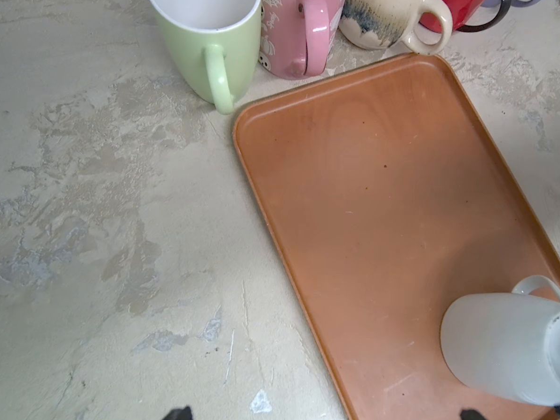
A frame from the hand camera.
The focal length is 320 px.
Input: Which vertical line of a 3x3 composition grid lies closer to the tray seen at (404, 225): left or right?
Output: Right.
Input: Want the tray seen at (404, 225) closer to the image centre? Push it from which side, left or right?
Output: Right.
